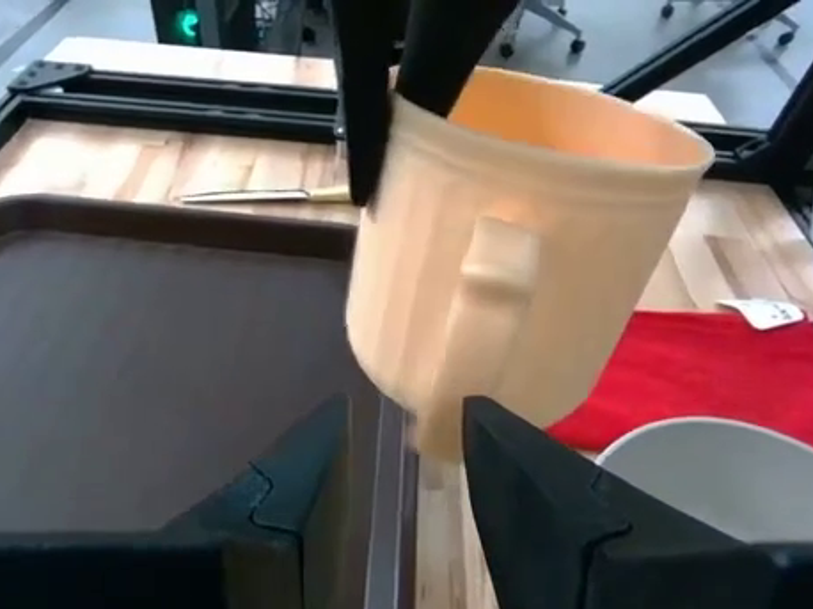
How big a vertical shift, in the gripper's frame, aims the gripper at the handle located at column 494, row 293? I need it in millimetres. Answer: up 16 millimetres
